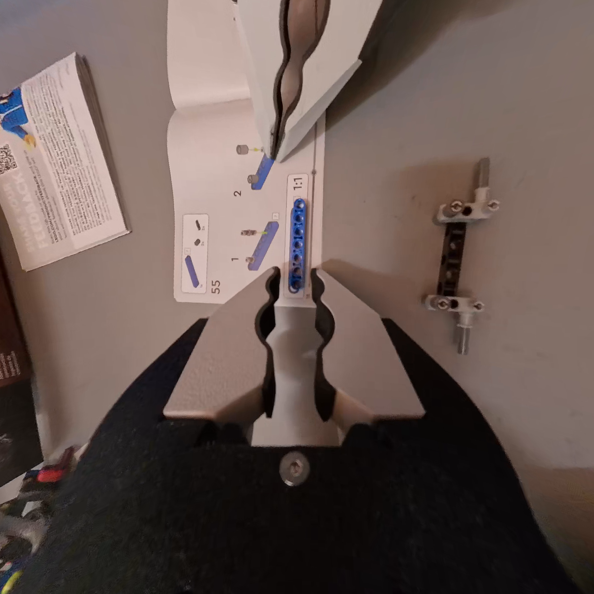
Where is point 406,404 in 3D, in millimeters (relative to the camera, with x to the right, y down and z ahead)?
(29, 28, 66)

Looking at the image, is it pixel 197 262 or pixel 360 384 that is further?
pixel 197 262

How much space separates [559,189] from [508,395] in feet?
0.38

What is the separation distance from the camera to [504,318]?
14.0cm

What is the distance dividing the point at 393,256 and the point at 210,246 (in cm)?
12.1

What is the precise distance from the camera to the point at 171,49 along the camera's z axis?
0.17 metres

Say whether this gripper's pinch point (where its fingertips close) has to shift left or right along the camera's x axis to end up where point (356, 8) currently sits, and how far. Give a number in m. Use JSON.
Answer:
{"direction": "right", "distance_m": 0.024}

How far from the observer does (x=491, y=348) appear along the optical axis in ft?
0.47

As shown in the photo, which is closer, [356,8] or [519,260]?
[356,8]

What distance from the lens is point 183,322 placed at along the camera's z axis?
0.586ft

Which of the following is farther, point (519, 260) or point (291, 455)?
point (519, 260)

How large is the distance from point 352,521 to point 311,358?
0.12 meters

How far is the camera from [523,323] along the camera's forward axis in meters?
0.14

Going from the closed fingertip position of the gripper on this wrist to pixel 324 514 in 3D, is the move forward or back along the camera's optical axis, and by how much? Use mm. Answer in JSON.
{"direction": "back", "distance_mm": 109}

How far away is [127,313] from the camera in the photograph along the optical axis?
0.19m

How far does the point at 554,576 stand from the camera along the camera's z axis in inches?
1.60

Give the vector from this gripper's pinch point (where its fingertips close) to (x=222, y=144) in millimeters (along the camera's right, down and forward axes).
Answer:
(-50, -87, 13)

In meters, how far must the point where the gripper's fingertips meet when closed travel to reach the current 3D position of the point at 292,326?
0.04

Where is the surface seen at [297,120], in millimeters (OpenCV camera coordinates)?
(0, -94, 133)

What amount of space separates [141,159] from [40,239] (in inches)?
4.16

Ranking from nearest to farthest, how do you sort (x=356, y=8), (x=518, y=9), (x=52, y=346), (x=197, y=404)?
1. (x=197, y=404)
2. (x=356, y=8)
3. (x=518, y=9)
4. (x=52, y=346)

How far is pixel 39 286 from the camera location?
0.20 m

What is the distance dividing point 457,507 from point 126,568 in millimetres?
56

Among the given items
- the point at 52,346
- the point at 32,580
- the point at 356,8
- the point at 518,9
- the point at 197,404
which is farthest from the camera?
the point at 52,346

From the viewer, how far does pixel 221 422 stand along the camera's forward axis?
0.06m

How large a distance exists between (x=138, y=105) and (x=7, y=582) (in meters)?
0.30

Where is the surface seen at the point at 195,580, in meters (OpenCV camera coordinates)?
(-0.015, 0.043, 0.037)
